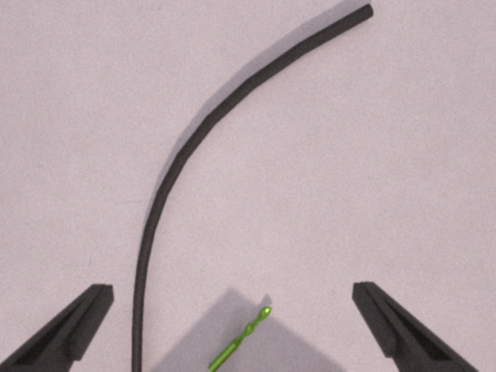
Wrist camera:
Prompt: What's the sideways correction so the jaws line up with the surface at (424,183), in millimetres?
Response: 104 millimetres right

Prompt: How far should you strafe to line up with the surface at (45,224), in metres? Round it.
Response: 0.11 metres left

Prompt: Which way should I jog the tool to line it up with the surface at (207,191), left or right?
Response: Left

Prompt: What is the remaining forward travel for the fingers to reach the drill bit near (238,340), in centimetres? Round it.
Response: Approx. 8 centimetres

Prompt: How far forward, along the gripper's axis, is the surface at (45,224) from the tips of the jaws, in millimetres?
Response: Approx. 89 millimetres

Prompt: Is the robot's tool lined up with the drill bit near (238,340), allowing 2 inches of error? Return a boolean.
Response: False

